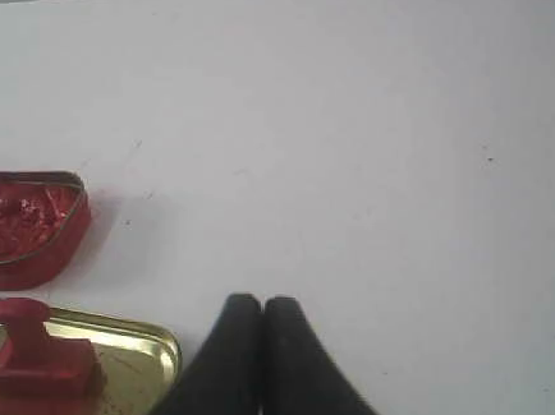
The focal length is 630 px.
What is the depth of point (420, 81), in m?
0.470
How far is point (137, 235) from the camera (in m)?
0.365
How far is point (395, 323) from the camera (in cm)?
29.9
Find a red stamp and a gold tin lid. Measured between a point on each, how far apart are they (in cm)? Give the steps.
Red stamp: at (35, 355), depth ~ 29.1 cm
Gold tin lid: at (131, 342), depth ~ 30.4 cm
Offset across the image ~ 4.1 cm
Depth offset = 30.4 - 29.1 = 1.3 cm
Distance = sqrt(offset across the image**2 + depth offset**2) = sqrt(4.1**2 + 1.3**2) = 4.3 cm
